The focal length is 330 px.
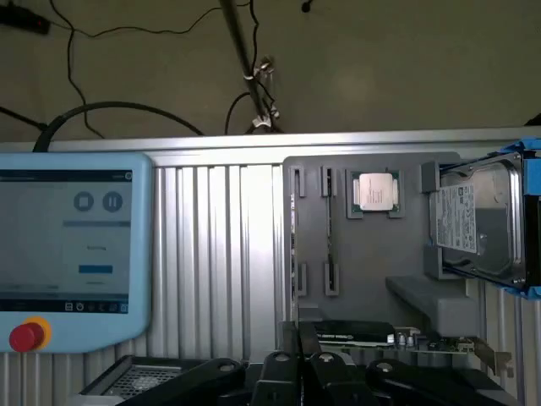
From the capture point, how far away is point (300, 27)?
1280mm

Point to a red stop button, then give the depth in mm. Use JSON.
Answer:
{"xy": [27, 337], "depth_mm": 354}

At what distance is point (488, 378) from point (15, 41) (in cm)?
181.5

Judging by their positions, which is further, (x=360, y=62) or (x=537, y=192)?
(x=360, y=62)

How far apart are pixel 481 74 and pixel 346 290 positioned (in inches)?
49.54

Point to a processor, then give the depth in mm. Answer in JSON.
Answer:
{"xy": [375, 192], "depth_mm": 376}

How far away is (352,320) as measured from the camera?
384 mm

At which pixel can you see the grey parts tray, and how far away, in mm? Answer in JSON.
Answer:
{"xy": [372, 270], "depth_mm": 388}

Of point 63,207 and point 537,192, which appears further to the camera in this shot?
point 63,207

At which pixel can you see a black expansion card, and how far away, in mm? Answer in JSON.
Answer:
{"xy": [380, 334], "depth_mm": 313}

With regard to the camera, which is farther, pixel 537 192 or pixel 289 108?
pixel 289 108

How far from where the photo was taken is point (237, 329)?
401 mm

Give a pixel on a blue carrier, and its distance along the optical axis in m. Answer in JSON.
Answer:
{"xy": [478, 222], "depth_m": 0.284}

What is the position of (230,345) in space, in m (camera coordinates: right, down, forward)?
(-0.048, 0.168, 0.401)

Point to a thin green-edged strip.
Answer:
[292, 246]

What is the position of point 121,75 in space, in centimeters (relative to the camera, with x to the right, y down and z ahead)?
(-58.8, -52.0, 130.7)

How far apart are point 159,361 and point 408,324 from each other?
0.982 feet

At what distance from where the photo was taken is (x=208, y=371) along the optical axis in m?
0.097

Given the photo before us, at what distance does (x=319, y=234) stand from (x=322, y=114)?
958mm

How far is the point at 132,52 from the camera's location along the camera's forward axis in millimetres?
1309

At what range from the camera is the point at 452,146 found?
0.396 m

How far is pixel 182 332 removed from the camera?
40.5 cm

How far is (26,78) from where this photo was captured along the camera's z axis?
132.5 cm
